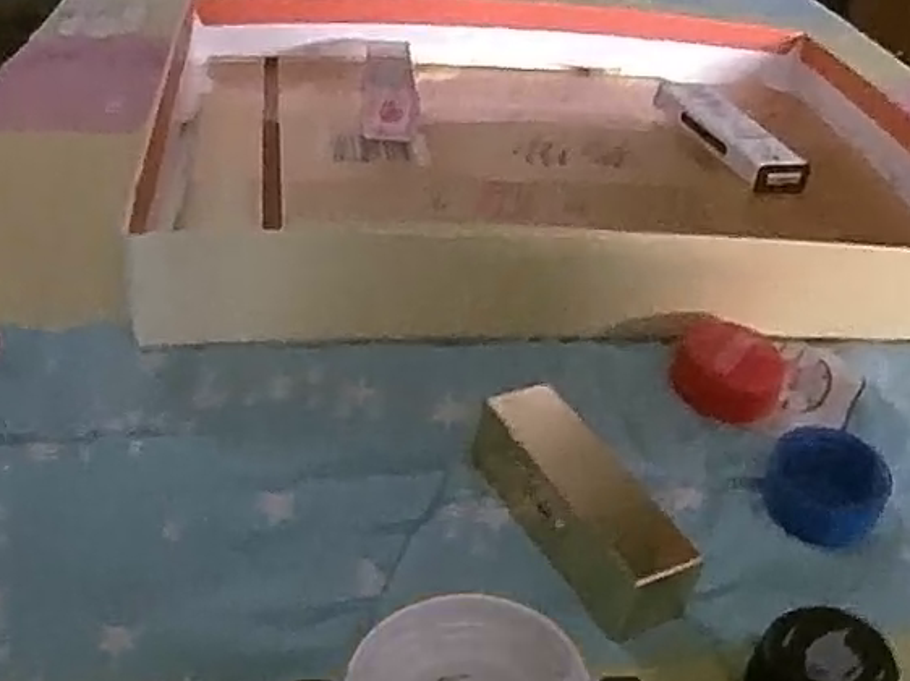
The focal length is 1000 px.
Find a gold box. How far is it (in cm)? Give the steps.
Position in the image: (590, 507)
Endpoints: (493, 397), (673, 618)
Apparent span = √((673 - 493)² + (618 - 397)²) = 285 px
Real span ≈ 6.3 cm
Distance = focal length · real span / apparent span = 1000 · 6.3 / 285 = 22.1 cm
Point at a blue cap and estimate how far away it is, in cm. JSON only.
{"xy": [828, 482], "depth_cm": 22.8}
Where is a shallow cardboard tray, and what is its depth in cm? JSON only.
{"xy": [598, 296], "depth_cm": 26.7}
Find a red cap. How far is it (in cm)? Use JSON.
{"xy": [727, 369], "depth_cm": 25.3}
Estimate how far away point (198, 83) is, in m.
0.393
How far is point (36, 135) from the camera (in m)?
0.345
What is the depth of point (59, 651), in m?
0.176
